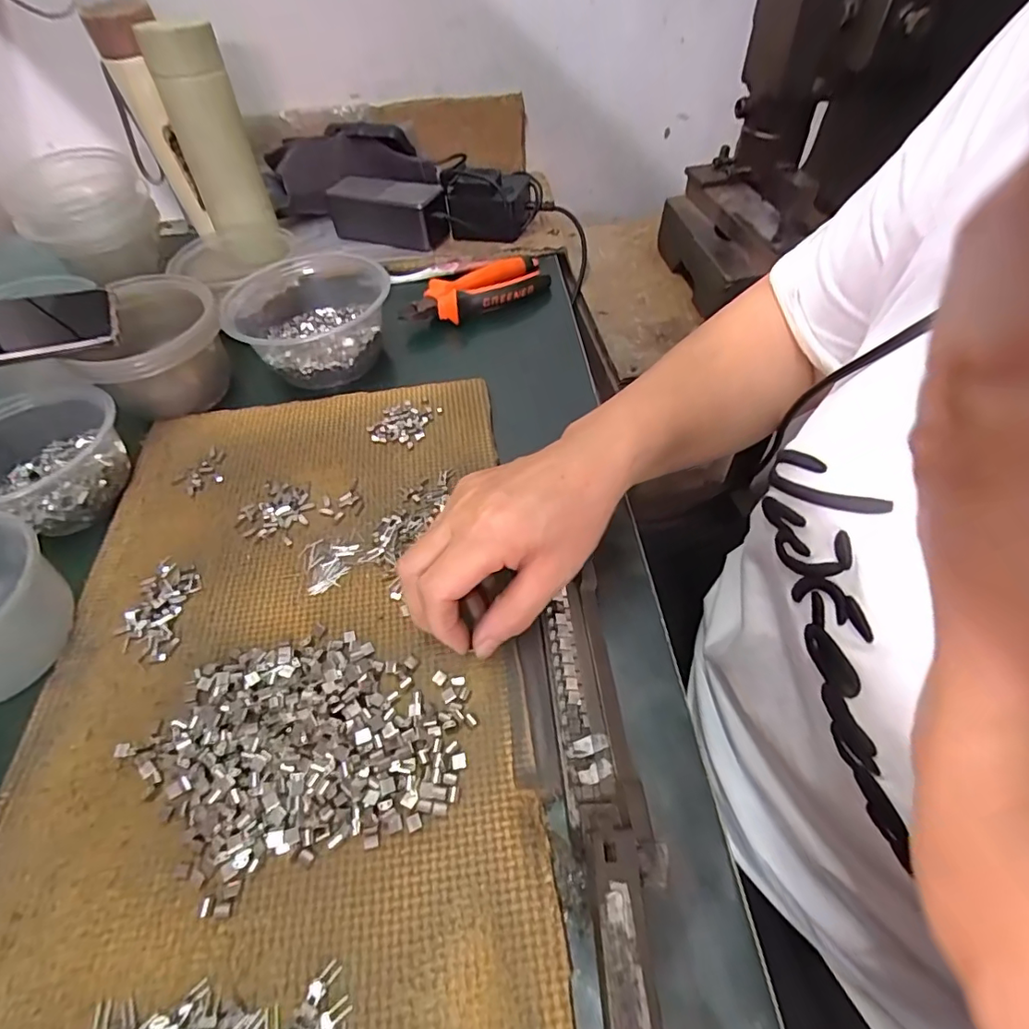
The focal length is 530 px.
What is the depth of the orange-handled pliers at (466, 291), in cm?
51.3
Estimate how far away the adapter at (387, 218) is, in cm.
59.1
